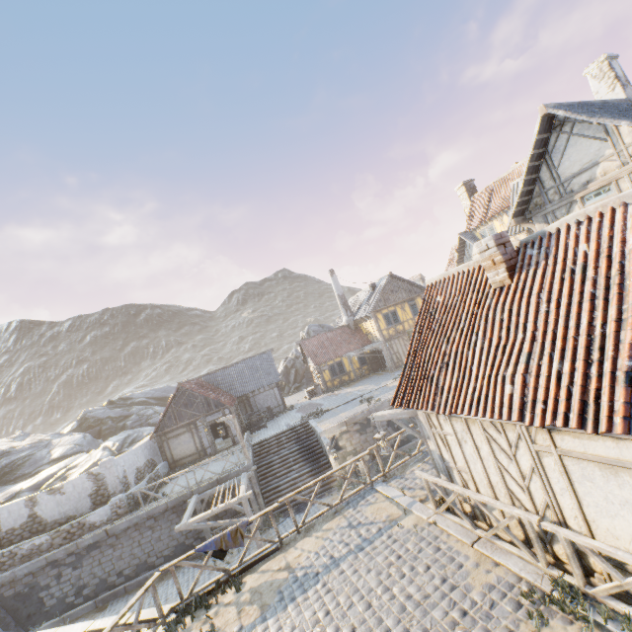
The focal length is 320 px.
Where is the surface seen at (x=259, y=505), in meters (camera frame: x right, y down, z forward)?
(-3.29, 10.96, 18.31)

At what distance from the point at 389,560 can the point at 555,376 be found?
579 centimetres

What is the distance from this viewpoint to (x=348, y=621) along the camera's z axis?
21.0 ft

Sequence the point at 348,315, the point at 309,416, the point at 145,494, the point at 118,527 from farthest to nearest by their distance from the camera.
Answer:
1. the point at 348,315
2. the point at 309,416
3. the point at 145,494
4. the point at 118,527

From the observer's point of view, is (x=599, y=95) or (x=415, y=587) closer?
(x=415, y=587)

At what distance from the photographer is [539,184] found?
38.5ft

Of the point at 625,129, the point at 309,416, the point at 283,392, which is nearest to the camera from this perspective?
the point at 625,129

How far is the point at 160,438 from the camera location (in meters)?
23.4

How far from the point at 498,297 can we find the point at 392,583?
6.78 m

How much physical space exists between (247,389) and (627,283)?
2803 centimetres

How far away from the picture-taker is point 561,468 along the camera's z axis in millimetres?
5215

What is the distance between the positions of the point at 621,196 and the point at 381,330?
25.1 metres

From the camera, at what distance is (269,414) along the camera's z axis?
2975cm

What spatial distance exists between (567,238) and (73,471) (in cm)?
3029

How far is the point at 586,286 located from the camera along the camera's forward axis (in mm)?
5605

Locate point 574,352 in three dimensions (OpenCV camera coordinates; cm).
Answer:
(427, 60, 523)

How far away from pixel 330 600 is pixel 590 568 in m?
5.08

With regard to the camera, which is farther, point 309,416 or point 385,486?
point 309,416

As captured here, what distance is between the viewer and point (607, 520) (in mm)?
4844

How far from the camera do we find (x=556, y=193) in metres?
11.4

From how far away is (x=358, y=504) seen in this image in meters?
10.4

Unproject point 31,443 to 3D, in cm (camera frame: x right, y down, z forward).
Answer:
(-2643, 1186, 2931)

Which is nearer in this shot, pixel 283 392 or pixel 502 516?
pixel 502 516
